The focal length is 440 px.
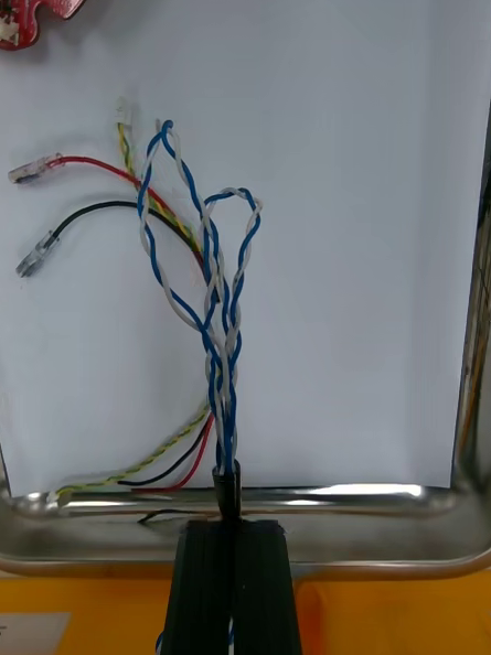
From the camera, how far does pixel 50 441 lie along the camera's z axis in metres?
0.206

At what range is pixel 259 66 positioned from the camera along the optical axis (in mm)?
147

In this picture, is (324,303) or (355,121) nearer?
(355,121)

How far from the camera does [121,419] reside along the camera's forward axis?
200 millimetres

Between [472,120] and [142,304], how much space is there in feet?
0.459

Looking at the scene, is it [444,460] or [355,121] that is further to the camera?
[444,460]

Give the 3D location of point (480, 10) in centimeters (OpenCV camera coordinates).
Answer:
(7.6, -10.3, 14.0)

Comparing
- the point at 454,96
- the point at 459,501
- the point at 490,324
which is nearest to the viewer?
the point at 454,96

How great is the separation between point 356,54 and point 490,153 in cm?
5.9

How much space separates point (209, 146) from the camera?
0.157m

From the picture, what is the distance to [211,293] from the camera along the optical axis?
0.573 ft

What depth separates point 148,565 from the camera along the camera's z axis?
194 millimetres

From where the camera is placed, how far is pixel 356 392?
0.626 ft

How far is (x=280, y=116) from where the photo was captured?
0.152 m

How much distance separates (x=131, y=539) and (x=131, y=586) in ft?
0.172

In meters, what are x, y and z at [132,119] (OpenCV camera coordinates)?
(-0.041, -0.075, 0.154)

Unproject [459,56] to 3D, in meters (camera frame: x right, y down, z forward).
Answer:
(0.072, -0.091, 0.145)

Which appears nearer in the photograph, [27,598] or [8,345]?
[8,345]

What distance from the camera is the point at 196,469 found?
208mm

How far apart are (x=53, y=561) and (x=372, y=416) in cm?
15.9

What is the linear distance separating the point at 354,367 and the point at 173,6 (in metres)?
0.150

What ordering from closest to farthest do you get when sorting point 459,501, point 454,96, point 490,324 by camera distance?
point 454,96, point 490,324, point 459,501

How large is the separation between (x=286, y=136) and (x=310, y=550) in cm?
17.2
